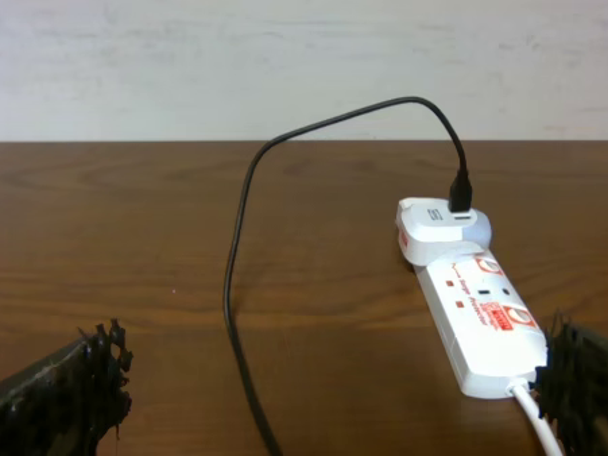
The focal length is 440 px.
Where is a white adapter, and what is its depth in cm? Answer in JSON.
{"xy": [492, 336], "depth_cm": 28.4}
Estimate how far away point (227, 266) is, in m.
0.369
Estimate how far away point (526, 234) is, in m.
0.432
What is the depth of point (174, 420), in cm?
25.8
